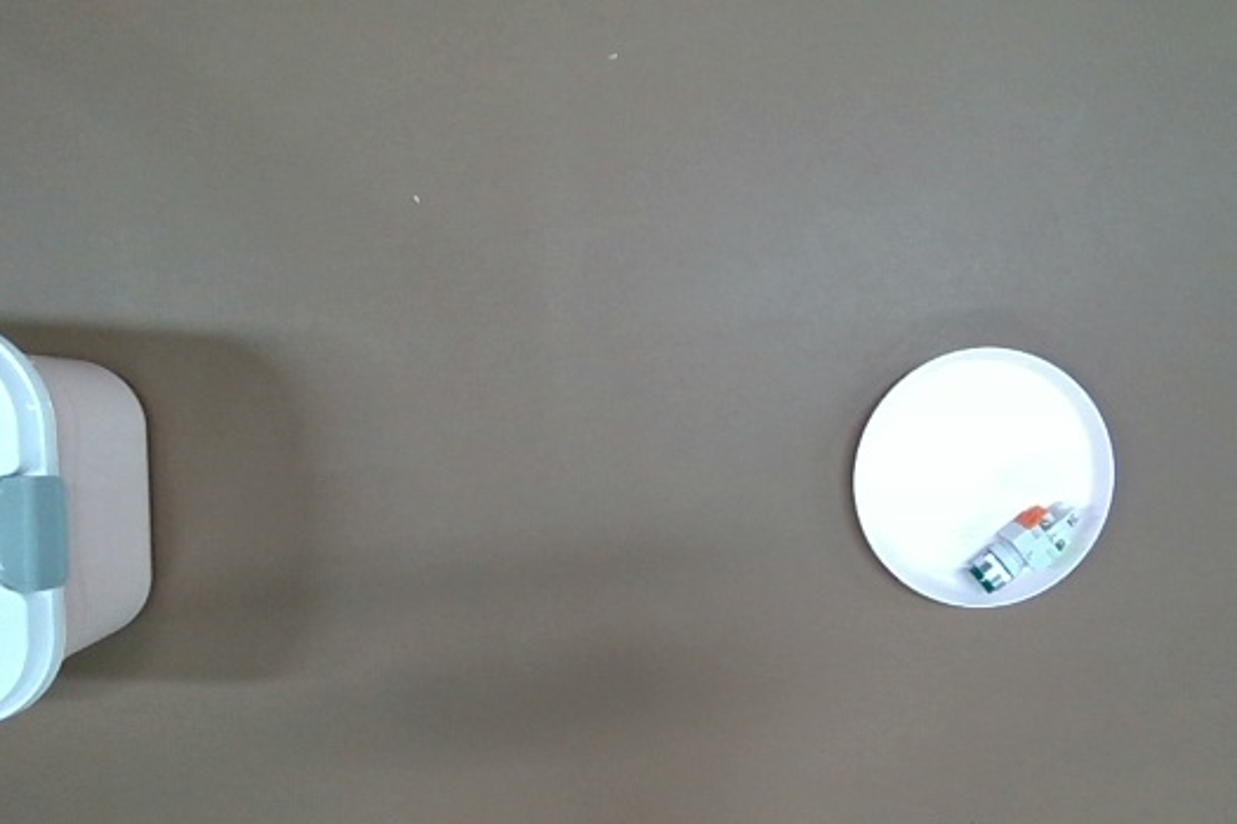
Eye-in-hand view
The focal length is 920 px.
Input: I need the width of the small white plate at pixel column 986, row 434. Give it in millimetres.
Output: 185 mm
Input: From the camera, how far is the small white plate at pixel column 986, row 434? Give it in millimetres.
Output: 651 mm
